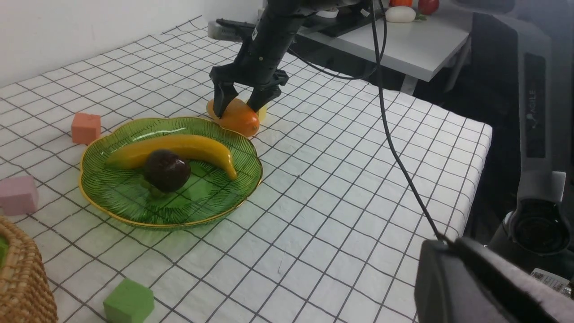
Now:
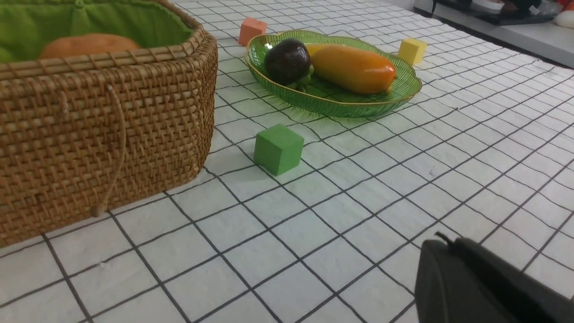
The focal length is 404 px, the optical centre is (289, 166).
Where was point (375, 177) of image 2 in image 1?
[229, 298]
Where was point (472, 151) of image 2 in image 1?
[313, 229]
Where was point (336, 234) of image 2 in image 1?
out of view
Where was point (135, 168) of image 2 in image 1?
out of view
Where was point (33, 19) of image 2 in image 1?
out of view
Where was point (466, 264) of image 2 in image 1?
on the gripper
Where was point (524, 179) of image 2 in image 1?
[355, 250]
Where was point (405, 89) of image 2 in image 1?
[248, 178]
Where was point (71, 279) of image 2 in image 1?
out of view
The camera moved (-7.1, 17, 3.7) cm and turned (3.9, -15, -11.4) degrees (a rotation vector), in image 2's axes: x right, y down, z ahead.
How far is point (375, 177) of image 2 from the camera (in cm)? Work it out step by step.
Match in image 1: (229, 298)
Lens distortion: small
Corrected for the turn = (229, 298) rotated by (-3.9, 15, 11.4) degrees = (307, 323)
Parallax in y = 323 − 177 = 146 px
Pixels from centre = 323 − 166 = 157 px
Depth = (focal length × move down − pixels from centre × move ahead) / parallax = (404 × 17 − 157 × 3.7) / 146 = (6868 − 580.9) / 146 = 6287.1 / 146 = 43.1 cm
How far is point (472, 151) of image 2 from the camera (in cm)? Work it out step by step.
Match in image 1: (313, 229)
Lens distortion: small
Corrected for the turn = (313, 229) rotated by (-3.9, 15, 11.4) degrees = (407, 276)
Parallax in y = 276 − 151 = 125 px
Pixels from centre = 276 − 166 = 110 px
Depth = (focal length × move down − pixels from centre × move ahead) / parallax = (404 × 17 − 110 × 3.7) / 125 = (6868 − 407) / 125 = 6461 / 125 = 51.7 cm
